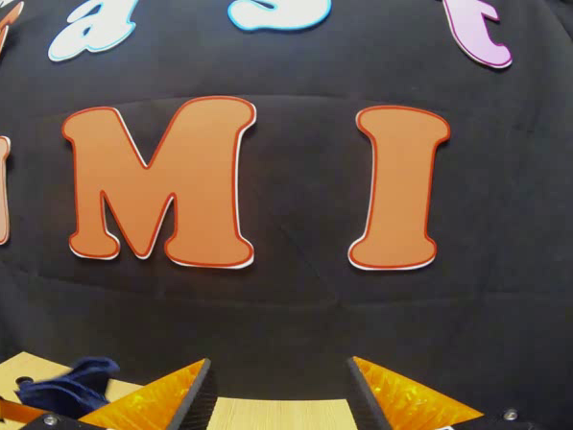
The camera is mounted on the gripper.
What depth does the camera see point (39, 173) at in cm? Roughly is fine. Tell me briefly.
Answer:
That's 51 cm.
I need the actual distance from point (388, 167) to point (378, 221), not the on-screen one. (Unit: cm) Roughly is fine. Tell me briefly.
Answer:
Looks like 11 cm.
Depth reading at point (53, 233) in cm? Roughly is fine. Tell me briefly.
Answer:
Around 54 cm.
